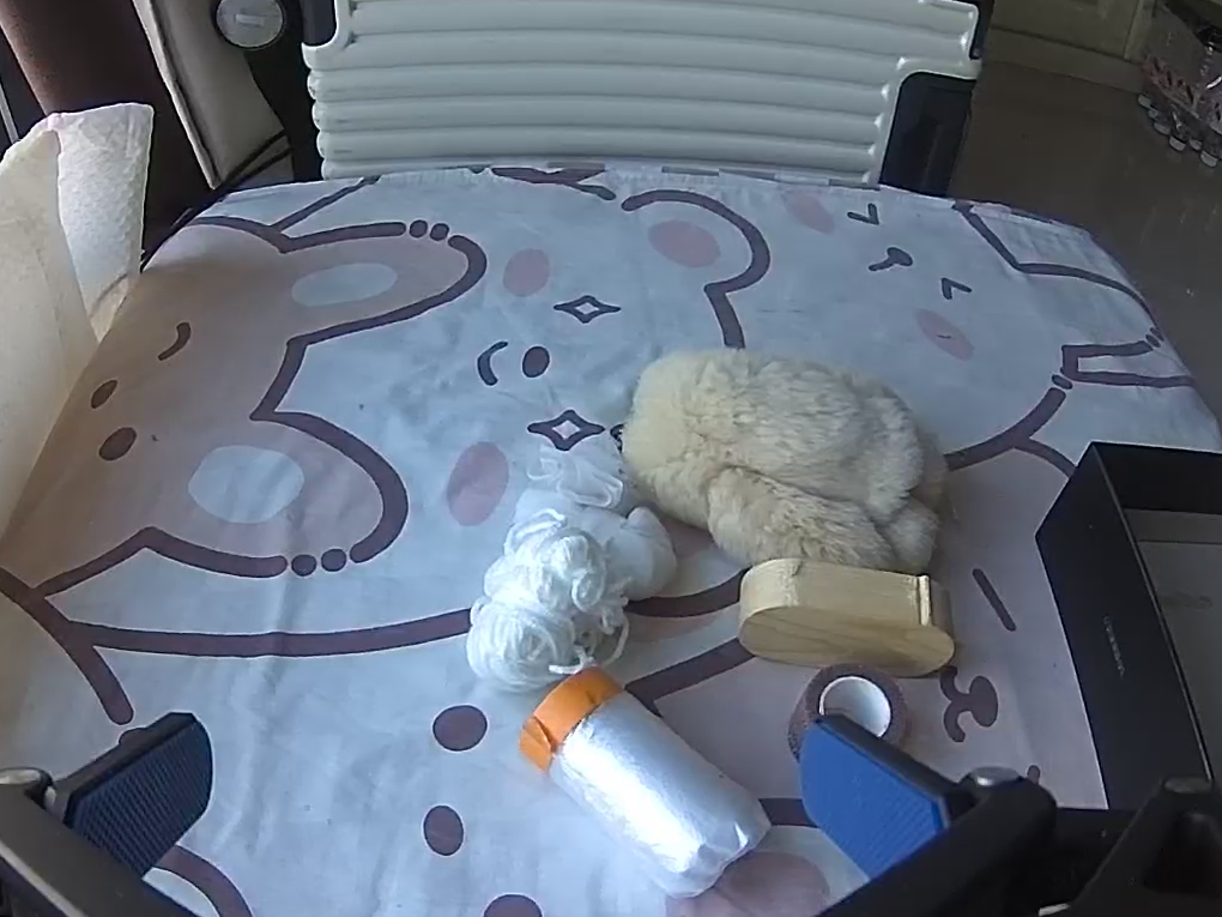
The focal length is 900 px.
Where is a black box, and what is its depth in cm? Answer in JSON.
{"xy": [1197, 572], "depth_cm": 37.5}
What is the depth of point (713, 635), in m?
0.37
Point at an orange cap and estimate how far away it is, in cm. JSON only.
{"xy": [564, 707], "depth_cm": 31.3}
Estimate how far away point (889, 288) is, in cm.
52.5
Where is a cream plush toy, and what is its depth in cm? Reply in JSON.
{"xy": [797, 458], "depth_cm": 35.2}
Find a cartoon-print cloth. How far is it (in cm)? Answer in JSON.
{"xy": [258, 529], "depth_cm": 42.4}
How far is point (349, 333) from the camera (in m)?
0.51
